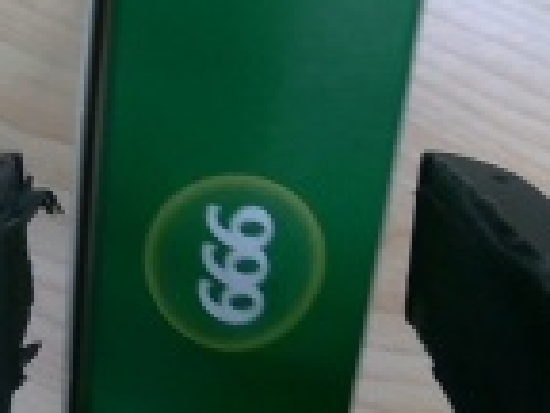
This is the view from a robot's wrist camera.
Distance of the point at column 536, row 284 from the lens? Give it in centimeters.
7.9 centimeters

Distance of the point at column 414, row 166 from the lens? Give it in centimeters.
22.7 centimeters

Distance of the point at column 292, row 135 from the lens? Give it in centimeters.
10.5 centimeters

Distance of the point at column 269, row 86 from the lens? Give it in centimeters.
10.3 centimeters

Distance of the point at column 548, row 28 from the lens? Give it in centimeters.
22.3 centimeters

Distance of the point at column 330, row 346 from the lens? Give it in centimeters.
11.4 centimeters

